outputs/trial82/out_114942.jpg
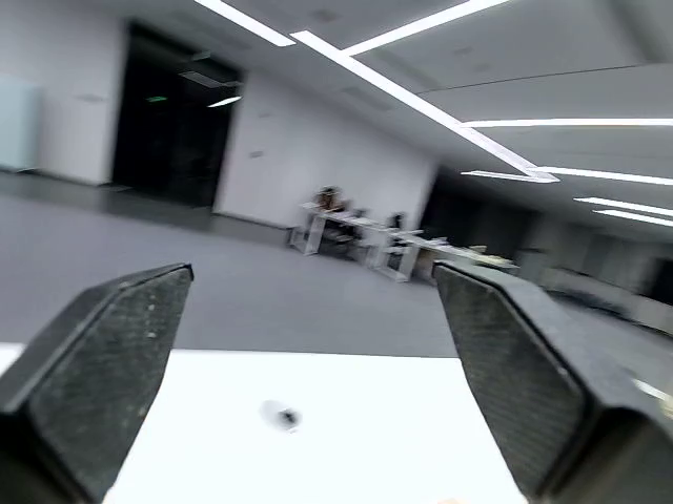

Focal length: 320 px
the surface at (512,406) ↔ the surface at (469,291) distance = 2.8 centimetres.
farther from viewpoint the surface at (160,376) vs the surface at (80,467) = The surface at (160,376).
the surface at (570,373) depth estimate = 6.3 centimetres.
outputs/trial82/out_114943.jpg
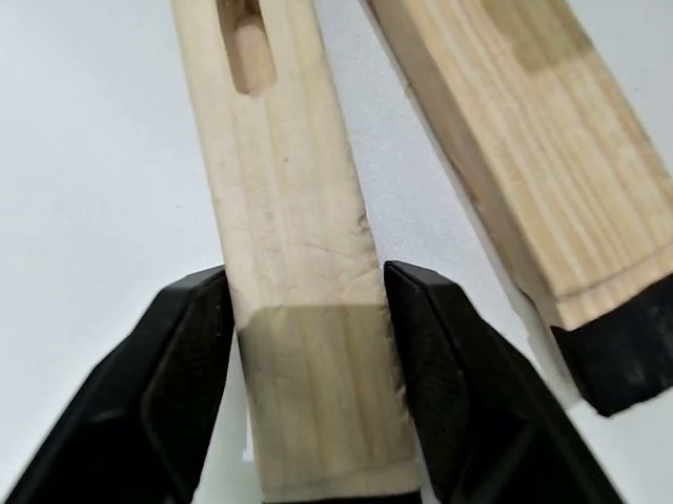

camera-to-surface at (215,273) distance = 8.3 centimetres.
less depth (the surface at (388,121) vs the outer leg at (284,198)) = The outer leg at (284,198).
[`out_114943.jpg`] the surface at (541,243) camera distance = 8.1 centimetres.
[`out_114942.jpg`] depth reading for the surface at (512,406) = 7.3 centimetres.
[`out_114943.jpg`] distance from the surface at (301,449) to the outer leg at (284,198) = 6.1 centimetres.
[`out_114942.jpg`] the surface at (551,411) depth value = 6.6 centimetres.
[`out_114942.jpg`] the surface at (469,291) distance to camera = 8.4 centimetres.
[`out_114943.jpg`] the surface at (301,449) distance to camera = 7.4 centimetres.
